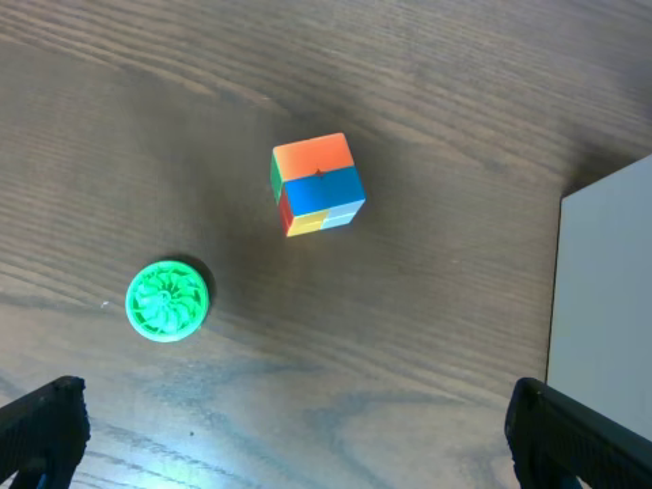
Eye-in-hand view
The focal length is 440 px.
Find the true width of the green round toy. I need it in inches. -> 2.0
Not the pixel distance, the real one: how far is the multicoloured cube near <319, 194> from the green round toy near <169, 294> (inches)? -> 4.5
Estimate how far from the lens the green round toy is. I need it in inches. -> 11.0
